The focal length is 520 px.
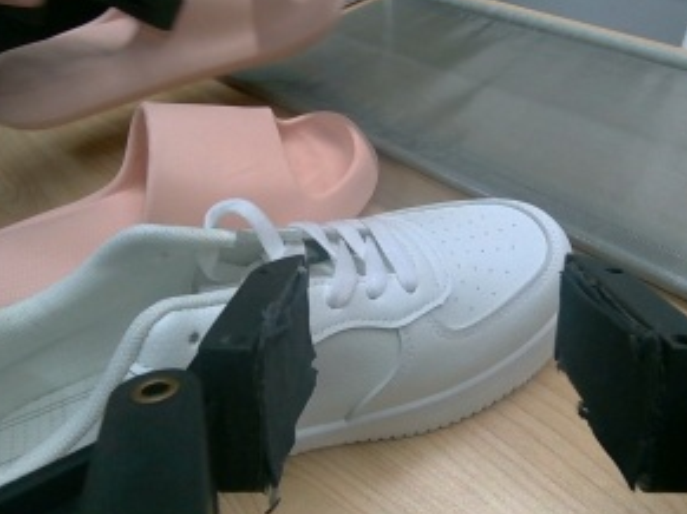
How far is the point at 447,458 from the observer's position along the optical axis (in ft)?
0.699

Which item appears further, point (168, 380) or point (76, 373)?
point (76, 373)

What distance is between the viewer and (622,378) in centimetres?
7.5

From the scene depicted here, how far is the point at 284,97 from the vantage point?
436 millimetres

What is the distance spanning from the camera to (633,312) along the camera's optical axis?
7.6cm

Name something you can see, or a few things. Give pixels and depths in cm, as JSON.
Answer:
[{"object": "white sneaker", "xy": [435, 284], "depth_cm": 19.5}, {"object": "rack", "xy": [612, 123], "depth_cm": 36.5}]

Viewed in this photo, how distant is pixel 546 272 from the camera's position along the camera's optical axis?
209 millimetres

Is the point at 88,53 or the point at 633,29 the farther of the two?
the point at 633,29

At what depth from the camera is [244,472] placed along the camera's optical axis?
2.89 inches

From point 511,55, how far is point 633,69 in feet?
0.343

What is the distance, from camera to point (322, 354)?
0.595ft

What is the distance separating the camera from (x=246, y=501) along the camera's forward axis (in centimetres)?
21.2

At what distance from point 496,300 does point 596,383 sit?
0.119 m

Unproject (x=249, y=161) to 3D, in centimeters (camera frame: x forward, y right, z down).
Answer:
(28.1, -5.0, -5.1)

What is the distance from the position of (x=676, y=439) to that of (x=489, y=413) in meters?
0.163

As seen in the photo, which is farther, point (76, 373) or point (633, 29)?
point (633, 29)

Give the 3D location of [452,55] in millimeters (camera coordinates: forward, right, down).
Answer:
(463, 100, -184)

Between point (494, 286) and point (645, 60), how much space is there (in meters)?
0.352
